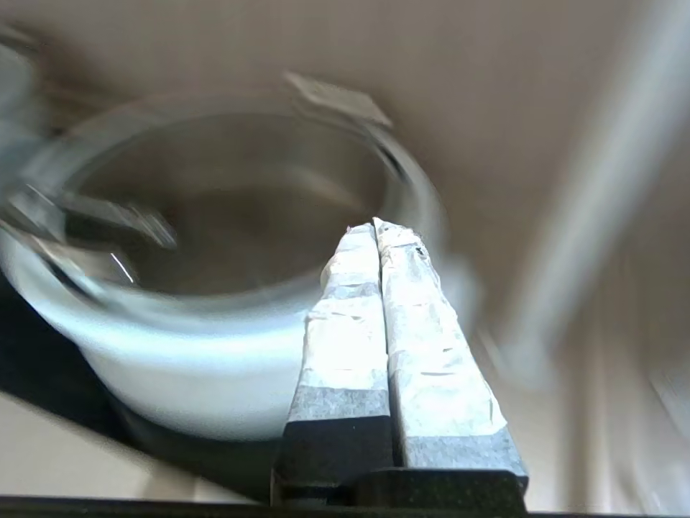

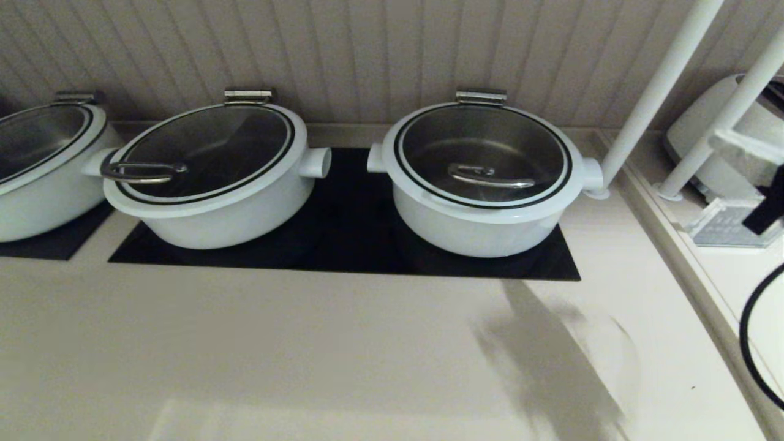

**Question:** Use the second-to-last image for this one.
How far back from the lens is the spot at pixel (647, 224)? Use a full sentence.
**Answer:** The camera is separated from the spot at pixel (647, 224) by 52.6 cm.

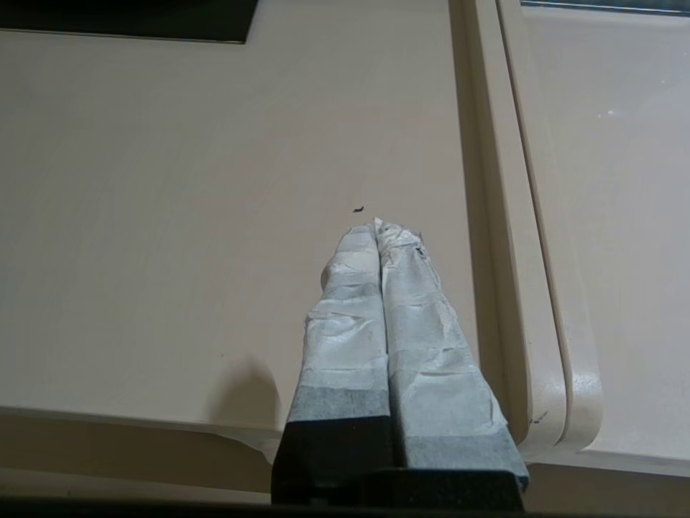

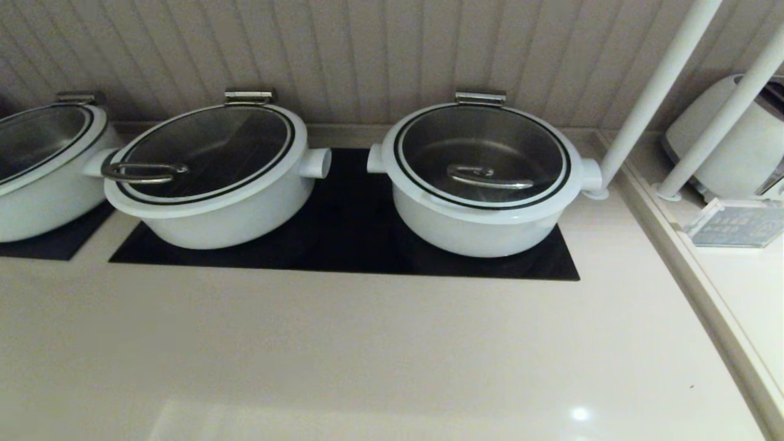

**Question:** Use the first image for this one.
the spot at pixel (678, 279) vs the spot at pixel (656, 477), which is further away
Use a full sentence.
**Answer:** Between the spot at pixel (678, 279) and the spot at pixel (656, 477), the more distant from the lens is the spot at pixel (678, 279).

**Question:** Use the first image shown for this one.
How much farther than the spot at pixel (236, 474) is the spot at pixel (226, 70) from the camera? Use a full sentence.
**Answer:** The spot at pixel (226, 70) is more remote from the camera than the spot at pixel (236, 474) by 28.1 cm.

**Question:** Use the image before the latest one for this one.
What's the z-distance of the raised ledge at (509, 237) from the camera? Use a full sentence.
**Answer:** The camera is separated from the raised ledge at (509, 237) by 22.6 cm.

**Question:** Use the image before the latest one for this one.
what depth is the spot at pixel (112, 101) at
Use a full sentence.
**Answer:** As far as I can tell, the spot at pixel (112, 101) is 30.3 cm from the camera.

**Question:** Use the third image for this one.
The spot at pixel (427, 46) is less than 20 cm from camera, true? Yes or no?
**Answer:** No.

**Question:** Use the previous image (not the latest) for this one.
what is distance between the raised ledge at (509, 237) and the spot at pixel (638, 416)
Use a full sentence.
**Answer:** The estimated distance from the spot at pixel (638, 416) to the raised ledge at (509, 237) is 9.8 cm.

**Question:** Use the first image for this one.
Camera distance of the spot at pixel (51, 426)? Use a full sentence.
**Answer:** Along the camera's viewing axis, the spot at pixel (51, 426) is 34.2 cm out.

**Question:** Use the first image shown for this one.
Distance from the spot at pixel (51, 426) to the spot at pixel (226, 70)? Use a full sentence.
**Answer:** In the real scene, the spot at pixel (226, 70) and the spot at pixel (51, 426) are separated by 46.4 cm, point to point.

